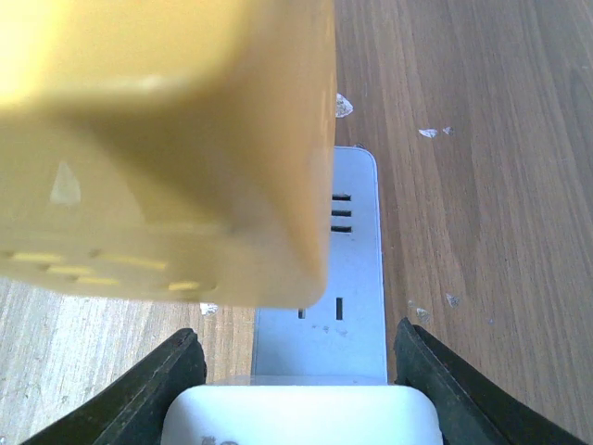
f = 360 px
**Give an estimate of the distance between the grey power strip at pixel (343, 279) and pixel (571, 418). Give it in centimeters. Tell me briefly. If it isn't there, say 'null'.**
It's about 10.7 cm.

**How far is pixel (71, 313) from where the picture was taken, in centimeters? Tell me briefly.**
Maybe 14.3 cm.

